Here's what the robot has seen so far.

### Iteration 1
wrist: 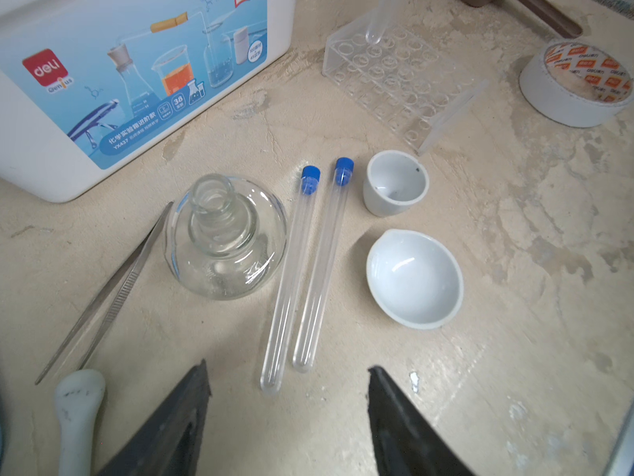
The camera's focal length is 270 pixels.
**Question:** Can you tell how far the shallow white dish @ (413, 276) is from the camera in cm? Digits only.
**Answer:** 20.6


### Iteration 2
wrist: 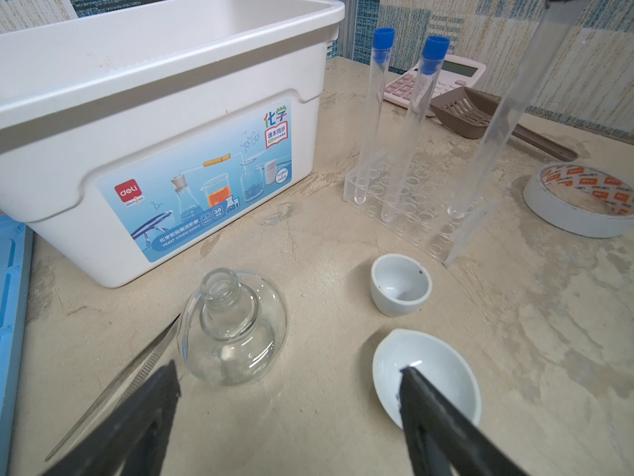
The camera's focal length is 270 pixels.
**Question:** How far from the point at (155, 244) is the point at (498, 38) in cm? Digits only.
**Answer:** 64.2

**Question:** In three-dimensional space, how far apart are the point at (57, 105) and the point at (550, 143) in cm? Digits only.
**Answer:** 51.5

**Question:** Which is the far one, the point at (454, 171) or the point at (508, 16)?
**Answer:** point at (508, 16)


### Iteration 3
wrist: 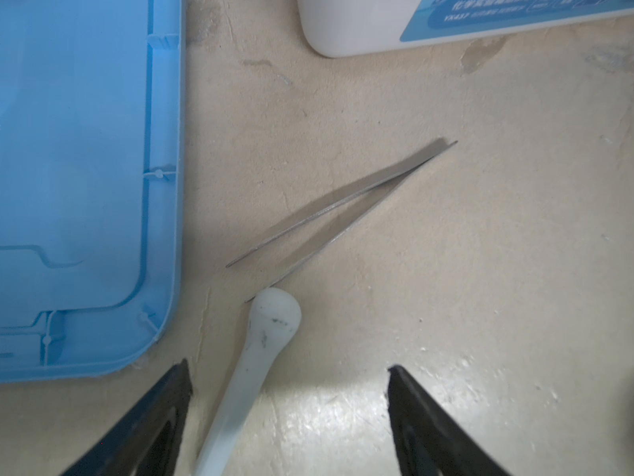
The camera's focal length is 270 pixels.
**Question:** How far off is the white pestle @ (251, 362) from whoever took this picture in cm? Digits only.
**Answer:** 12.2

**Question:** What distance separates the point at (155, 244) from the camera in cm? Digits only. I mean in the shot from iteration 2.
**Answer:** 23.9

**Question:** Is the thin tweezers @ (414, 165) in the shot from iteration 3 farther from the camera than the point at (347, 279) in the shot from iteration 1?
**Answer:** No.

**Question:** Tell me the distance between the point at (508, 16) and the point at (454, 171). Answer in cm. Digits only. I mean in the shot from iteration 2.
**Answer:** 32.5

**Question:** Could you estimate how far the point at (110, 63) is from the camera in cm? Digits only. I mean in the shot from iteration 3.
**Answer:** 13.8

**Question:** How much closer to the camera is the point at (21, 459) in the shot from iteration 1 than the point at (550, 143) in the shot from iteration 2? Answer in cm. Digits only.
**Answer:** 23.9

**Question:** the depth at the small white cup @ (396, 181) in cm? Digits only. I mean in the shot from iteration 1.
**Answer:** 22.7

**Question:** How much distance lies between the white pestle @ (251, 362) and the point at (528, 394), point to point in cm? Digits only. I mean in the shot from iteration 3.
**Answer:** 14.4

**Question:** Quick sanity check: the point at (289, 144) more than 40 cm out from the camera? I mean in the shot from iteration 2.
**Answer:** No.

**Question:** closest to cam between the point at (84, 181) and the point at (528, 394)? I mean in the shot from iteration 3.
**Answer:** point at (84, 181)

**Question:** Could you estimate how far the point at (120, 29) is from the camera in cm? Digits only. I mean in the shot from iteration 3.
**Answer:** 14.0

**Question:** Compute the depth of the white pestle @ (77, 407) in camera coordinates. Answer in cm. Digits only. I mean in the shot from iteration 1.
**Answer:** 14.1

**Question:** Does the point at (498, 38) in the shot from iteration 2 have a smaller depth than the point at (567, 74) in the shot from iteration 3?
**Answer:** No.

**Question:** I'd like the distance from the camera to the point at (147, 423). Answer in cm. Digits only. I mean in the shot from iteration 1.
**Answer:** 6.5

